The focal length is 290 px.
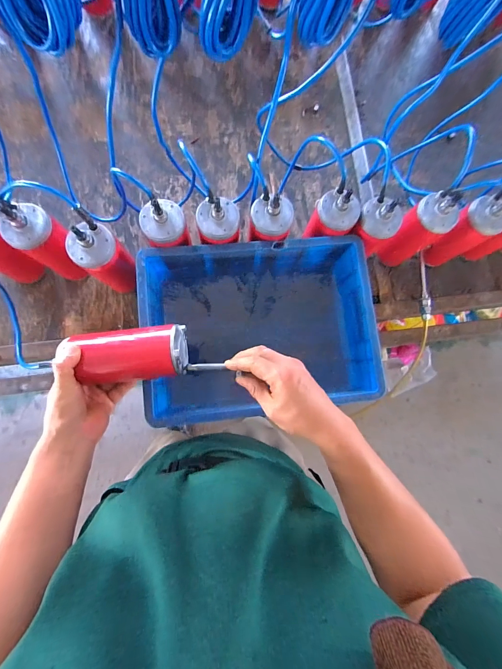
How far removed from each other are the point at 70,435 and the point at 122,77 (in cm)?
79.2

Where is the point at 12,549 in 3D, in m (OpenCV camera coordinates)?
(-0.252, 0.228, 0.306)

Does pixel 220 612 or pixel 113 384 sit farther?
pixel 113 384

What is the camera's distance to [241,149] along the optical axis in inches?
26.75

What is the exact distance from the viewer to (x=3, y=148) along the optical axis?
1.732 ft

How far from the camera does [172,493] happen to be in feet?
1.053

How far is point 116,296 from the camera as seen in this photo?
0.613 meters

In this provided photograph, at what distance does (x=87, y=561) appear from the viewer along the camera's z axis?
10.49 inches

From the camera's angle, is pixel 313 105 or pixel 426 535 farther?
pixel 313 105

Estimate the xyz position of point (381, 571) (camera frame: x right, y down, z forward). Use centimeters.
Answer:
(15.2, 27.7, 33.9)

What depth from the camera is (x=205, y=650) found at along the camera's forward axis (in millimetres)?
170

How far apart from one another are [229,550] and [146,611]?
7.4 centimetres

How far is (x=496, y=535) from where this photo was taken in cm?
136.8

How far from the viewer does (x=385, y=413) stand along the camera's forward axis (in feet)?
4.350

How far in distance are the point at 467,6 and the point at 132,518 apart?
68.8cm

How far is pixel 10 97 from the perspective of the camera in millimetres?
647

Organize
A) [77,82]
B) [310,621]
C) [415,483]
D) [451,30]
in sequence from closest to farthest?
[310,621], [451,30], [77,82], [415,483]

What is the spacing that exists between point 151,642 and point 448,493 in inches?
66.03

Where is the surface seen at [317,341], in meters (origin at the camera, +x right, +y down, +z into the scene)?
(0.145, 0.016, 0.628)

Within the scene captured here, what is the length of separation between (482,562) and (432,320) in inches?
46.16

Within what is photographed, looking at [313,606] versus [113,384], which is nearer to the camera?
[313,606]

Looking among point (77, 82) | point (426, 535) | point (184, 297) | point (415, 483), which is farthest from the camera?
point (415, 483)

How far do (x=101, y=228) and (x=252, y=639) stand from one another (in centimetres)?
51.1
